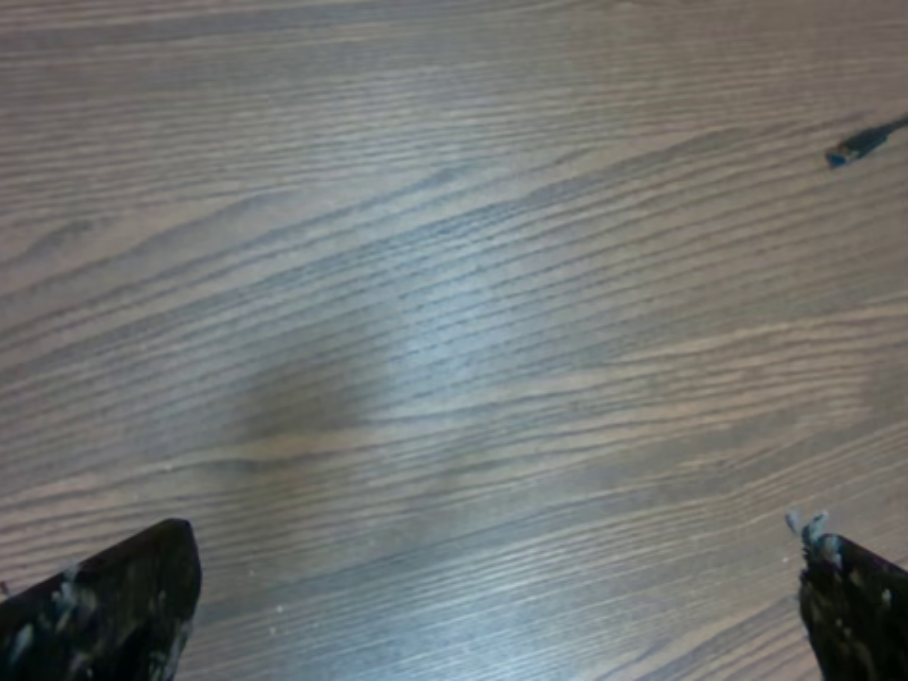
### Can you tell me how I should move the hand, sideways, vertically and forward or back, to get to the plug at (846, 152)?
0.21 m right, 0.01 m up and 0.33 m forward, relative to the hand.

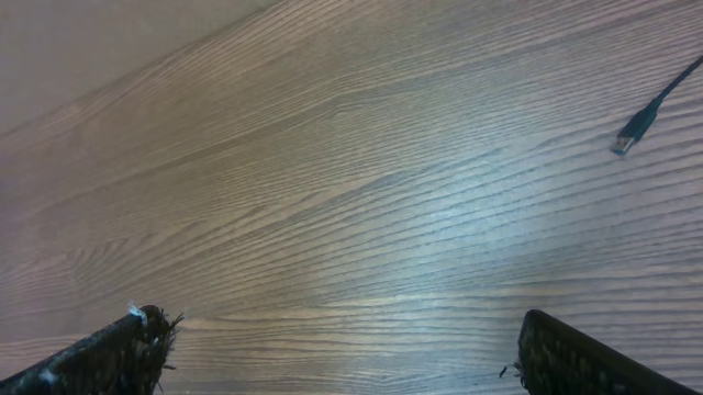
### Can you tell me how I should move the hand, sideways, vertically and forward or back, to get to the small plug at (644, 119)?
0.24 m right, 0.01 m up and 0.22 m forward, relative to the hand.

